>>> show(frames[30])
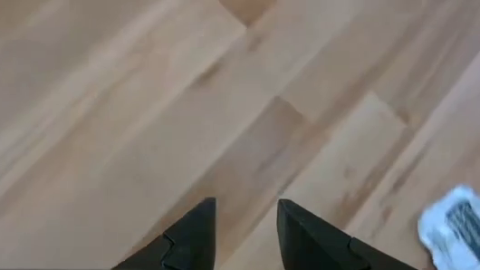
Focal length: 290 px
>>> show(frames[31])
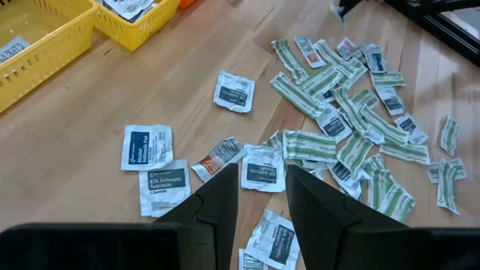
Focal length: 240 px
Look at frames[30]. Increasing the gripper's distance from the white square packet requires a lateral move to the left.
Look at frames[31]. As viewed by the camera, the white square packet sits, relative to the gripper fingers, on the left.
